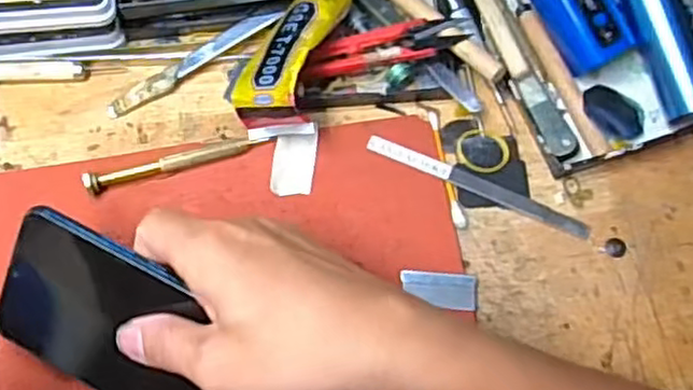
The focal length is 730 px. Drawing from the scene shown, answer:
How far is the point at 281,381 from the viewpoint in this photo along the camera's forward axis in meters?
0.287

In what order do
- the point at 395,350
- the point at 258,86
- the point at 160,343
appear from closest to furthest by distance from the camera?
the point at 395,350
the point at 160,343
the point at 258,86

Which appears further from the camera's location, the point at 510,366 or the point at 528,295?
the point at 528,295

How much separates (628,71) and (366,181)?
168mm

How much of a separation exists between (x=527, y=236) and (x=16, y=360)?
27.7 centimetres

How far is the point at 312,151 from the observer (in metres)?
0.413

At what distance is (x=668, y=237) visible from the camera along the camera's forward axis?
1.323 ft

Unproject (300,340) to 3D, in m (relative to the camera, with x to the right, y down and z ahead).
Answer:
(-0.018, 0.057, 0.286)

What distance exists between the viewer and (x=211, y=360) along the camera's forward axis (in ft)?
0.959

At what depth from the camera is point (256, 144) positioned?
0.415 metres

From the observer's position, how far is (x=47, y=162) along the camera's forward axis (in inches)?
16.39

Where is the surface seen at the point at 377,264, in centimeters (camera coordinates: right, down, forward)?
(1.6, 3.7, 39.1)

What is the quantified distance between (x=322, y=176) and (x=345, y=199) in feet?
0.063

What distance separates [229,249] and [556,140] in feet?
0.664

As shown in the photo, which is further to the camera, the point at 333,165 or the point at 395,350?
the point at 333,165

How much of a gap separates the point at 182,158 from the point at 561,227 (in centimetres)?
21.2

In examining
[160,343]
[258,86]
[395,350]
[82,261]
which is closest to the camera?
[395,350]

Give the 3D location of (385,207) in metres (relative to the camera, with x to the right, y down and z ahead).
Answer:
(0.022, 0.007, 0.403)

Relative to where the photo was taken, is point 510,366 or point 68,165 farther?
point 68,165

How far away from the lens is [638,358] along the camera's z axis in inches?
14.93

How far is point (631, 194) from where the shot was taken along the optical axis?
41.1 centimetres

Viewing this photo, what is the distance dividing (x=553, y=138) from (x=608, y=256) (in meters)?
0.071

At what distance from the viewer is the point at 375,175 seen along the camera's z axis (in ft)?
1.343
